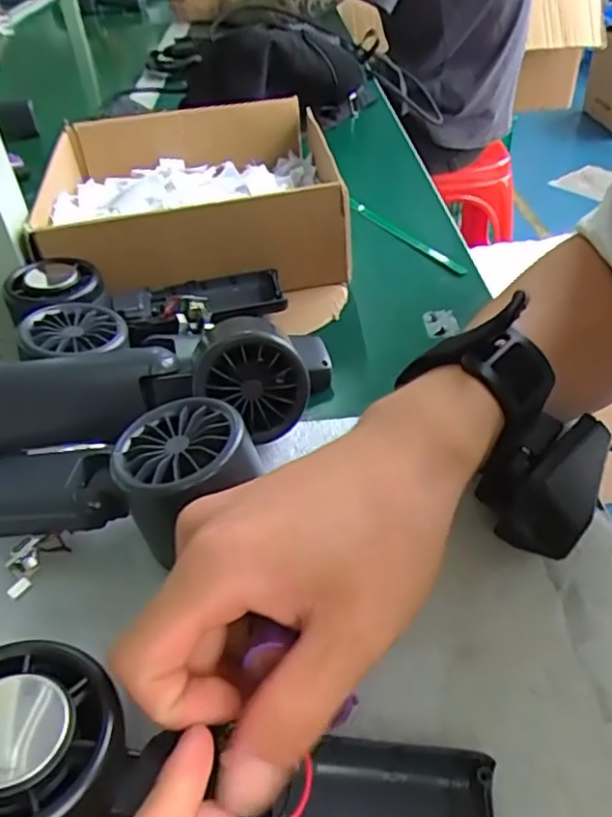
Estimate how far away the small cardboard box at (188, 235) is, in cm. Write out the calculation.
Endpoints: (27, 221), (350, 221)
True size ≈ 25.0 cm
Apparent size = 350 - 27 = 323 px
Focal length ≈ 640 px
Distance from the camera = focal length · true size / apparent size = 640 · 25.0 / 323 = 49.5 cm
